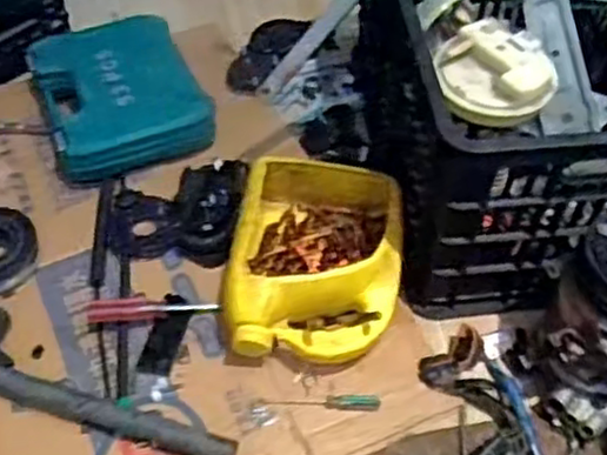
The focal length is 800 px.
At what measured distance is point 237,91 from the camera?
1.107m

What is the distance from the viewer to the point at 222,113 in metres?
1.076

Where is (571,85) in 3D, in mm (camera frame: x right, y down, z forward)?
(290, -154, 874)

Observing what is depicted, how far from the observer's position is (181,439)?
0.776 m

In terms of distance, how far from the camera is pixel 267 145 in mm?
1076

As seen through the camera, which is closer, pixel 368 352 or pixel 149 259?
pixel 368 352

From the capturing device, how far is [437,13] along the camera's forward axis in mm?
1079

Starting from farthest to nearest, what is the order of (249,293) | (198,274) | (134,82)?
(134,82) > (198,274) > (249,293)

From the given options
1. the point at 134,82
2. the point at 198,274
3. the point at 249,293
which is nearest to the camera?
the point at 249,293

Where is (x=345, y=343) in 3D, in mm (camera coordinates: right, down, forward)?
(42, 118, 815)

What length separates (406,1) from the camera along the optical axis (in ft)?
2.688

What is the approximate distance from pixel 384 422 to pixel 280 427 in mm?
107

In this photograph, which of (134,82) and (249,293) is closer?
(249,293)

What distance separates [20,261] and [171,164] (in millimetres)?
226

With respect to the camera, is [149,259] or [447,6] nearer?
[149,259]

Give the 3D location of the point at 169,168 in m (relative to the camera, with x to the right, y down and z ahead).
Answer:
(-0.173, -0.076, 1.041)

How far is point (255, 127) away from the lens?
1.080m

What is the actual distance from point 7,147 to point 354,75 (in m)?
0.486

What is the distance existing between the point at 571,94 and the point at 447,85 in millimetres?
176

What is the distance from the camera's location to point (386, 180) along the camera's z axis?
876 mm

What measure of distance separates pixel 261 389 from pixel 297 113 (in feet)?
1.469

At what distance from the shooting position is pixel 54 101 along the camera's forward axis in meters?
1.072

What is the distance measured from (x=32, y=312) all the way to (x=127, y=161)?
0.750 feet
